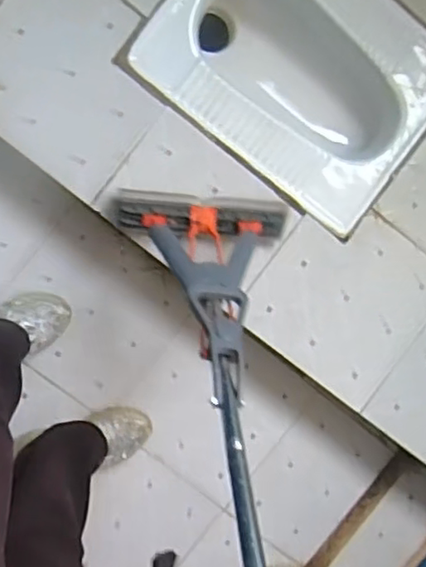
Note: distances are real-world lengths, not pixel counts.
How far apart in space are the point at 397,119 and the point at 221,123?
0.331 metres

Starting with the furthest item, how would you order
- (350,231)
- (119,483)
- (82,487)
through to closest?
(119,483) → (350,231) → (82,487)

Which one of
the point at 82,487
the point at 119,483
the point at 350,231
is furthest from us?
the point at 119,483

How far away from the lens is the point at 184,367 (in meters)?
1.265

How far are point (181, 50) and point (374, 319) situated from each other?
58.2 centimetres

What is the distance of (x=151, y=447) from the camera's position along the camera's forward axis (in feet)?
4.196

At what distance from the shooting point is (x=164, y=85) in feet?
3.580

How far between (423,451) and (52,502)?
691 mm

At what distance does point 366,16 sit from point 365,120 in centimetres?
18.5

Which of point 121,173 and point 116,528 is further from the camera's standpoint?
point 116,528

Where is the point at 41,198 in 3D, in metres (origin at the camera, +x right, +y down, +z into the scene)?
(-0.321, -0.159, 1.188)

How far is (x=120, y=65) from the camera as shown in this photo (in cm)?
107.8

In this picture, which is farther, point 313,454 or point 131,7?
point 313,454

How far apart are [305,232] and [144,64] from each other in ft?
1.304

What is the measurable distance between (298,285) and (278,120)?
298 mm

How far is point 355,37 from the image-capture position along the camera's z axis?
1182 millimetres

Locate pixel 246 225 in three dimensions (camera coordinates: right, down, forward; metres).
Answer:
(0.055, -0.096, 1.065)

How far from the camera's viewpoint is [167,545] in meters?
1.266

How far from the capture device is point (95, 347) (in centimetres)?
123.3

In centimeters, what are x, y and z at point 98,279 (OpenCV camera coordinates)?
(-21.8, -0.8, 121.2)

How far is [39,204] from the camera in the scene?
1188 millimetres

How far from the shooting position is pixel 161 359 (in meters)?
1.262

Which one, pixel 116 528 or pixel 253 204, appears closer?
pixel 253 204
